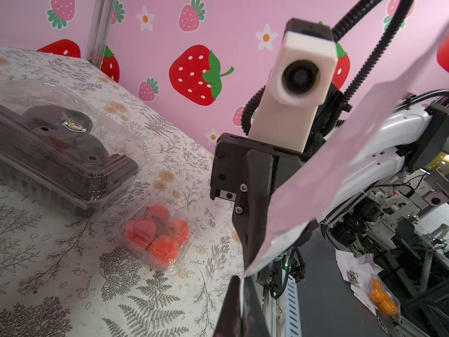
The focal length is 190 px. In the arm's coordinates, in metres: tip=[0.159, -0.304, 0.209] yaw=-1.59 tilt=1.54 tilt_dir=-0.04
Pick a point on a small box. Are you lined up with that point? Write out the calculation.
Small box: at (54, 148)
Going straight down, the gripper lands: below the picture
Gap right in the picture: about -0.199 m
Gap up in the picture: about 0.153 m
Picture right, in the arm's axes = (cos(yaw), sin(yaw)) = (cos(-1.59), sin(-1.59)) = (-0.019, -1.000)
Picture up, in the arm's axes = (-sin(yaw), cos(yaw)) = (1.000, -0.019)
Move = gap right * picture right + gap up * picture up = -0.199 * (-0.019, -1.000) + 0.153 * (1.000, -0.019) = (0.157, 0.196) m
Goal = tip + move = (0.159, -0.304) + (0.157, 0.196) = (0.316, -0.108) m
Distance to move = sqrt(0.157^2 + 0.196^2) = 0.251 m
Lined up (within 0.02 m)? 0.251 >= 0.02, so no
